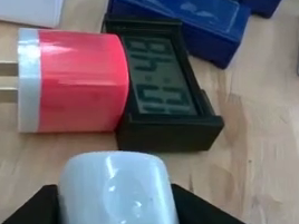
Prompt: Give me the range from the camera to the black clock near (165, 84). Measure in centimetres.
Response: 15 centimetres.

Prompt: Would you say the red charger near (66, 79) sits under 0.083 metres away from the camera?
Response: No.

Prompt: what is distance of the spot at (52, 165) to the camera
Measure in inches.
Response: 5 inches.

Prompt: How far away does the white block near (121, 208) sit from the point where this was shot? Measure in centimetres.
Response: 8 centimetres.

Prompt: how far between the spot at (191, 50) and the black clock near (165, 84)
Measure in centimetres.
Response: 4 centimetres.

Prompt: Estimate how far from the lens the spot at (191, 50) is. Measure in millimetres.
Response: 175 millimetres.

